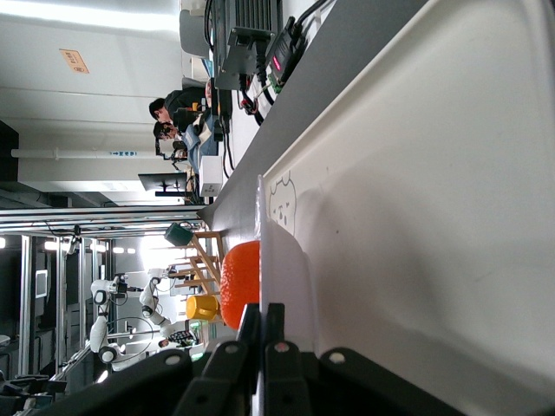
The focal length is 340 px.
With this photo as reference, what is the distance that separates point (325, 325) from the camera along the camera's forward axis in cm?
26.4

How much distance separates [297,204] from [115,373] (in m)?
0.238

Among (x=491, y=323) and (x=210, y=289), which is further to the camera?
(x=210, y=289)

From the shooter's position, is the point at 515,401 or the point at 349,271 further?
the point at 349,271

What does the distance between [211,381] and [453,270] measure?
103mm

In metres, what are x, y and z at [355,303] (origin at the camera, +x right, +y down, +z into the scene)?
(0.049, 0.062, 0.218)

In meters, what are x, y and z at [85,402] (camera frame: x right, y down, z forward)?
(-0.053, 0.053, 0.091)

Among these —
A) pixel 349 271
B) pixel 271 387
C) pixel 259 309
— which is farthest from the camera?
pixel 349 271

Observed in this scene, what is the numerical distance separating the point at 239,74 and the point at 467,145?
0.462 metres

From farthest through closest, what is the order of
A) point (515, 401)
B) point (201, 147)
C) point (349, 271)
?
point (201, 147) > point (349, 271) > point (515, 401)

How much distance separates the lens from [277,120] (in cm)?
40.4

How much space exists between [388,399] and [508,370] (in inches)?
2.11

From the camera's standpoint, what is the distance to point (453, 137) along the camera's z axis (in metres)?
0.136

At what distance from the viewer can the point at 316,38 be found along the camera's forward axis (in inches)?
11.09

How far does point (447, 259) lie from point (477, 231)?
0.064 feet

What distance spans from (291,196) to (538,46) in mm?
253

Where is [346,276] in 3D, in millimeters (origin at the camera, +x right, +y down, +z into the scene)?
(45, 46, 230)

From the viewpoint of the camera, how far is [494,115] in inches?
4.64

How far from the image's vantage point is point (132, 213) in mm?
1386

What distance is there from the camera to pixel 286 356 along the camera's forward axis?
113 millimetres

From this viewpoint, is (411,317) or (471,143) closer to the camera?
(471,143)

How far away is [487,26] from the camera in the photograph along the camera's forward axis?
119 mm

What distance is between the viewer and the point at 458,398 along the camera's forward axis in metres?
0.134
